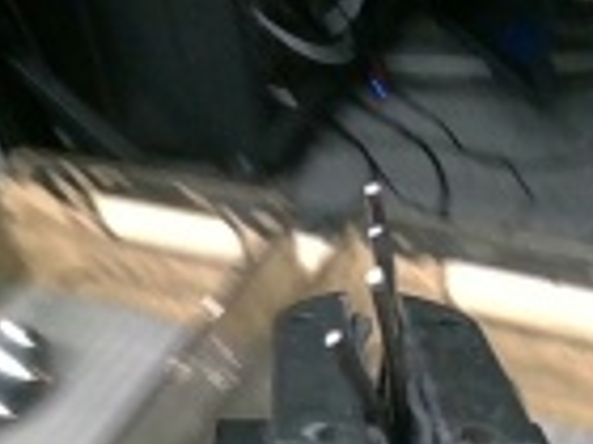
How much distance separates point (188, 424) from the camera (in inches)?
12.72

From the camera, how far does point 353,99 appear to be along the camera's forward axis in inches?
71.09

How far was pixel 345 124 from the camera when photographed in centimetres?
175.8

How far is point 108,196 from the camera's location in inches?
17.13

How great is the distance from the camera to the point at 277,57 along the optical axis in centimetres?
167.5

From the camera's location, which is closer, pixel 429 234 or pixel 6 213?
pixel 429 234

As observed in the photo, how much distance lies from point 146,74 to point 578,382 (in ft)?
3.893

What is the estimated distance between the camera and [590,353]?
1.140 ft

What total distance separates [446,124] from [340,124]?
0.643 ft

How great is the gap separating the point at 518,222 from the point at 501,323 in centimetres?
114.3

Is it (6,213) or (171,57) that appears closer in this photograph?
(6,213)

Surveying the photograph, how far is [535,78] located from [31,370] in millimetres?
1311

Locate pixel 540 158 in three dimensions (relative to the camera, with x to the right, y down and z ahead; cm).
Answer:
(41.3, -10.5, 159.1)

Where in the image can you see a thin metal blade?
(379,289)

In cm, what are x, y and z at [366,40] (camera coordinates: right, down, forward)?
(12.9, -33.6, 175.8)

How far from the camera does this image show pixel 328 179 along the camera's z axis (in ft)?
5.397

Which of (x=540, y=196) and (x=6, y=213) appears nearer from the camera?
(x=6, y=213)

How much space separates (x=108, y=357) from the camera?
1.431 feet
